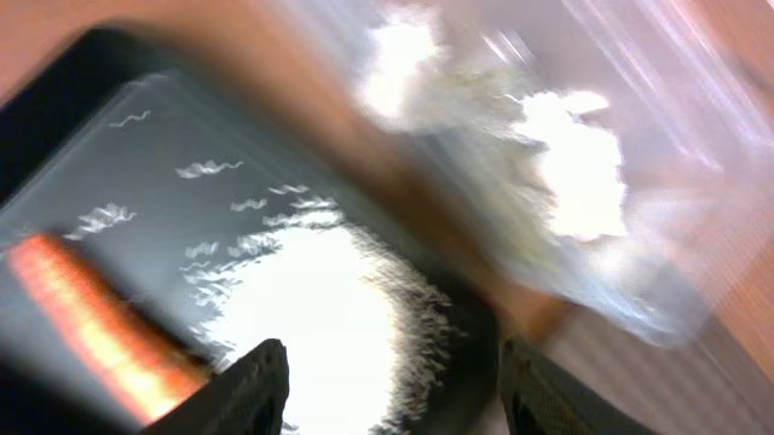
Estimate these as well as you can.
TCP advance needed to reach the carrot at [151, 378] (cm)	6.3
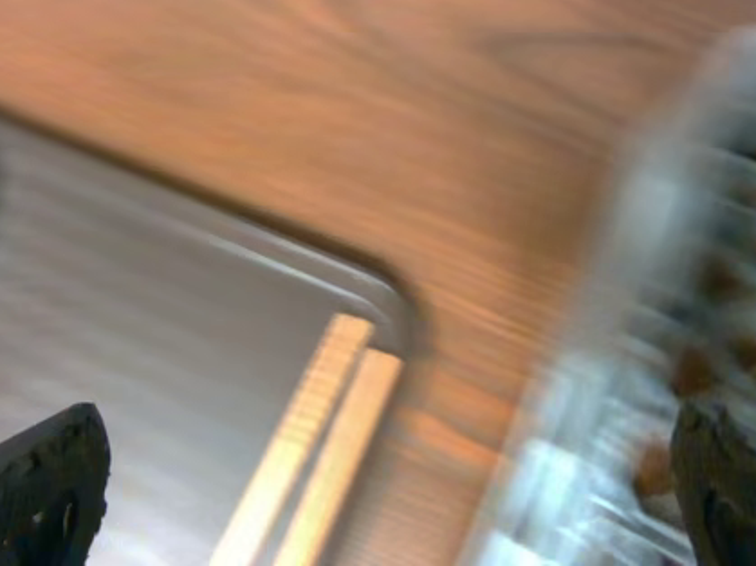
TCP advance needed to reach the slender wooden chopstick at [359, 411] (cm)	16.9
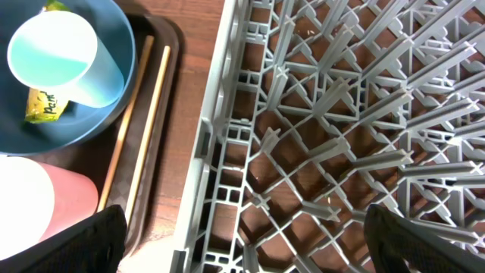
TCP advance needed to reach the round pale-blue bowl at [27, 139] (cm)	17.1
